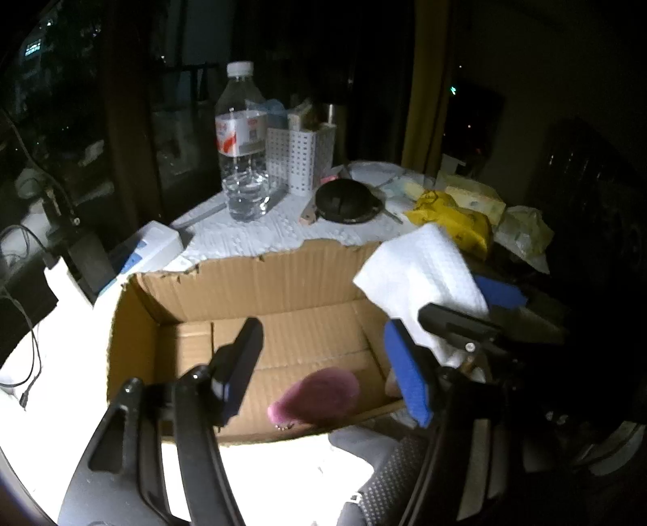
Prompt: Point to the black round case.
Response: (x=348, y=200)

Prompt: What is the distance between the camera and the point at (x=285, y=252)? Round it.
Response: Approximately 0.19 m.

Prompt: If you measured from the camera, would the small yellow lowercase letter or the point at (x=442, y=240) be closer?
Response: I don't see the small yellow lowercase letter anywhere in the frame.

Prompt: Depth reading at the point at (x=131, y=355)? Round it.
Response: Close to 0.13 m.

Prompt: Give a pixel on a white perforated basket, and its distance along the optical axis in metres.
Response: (x=299, y=158), 0.37 m

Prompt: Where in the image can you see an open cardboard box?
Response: (x=259, y=279)

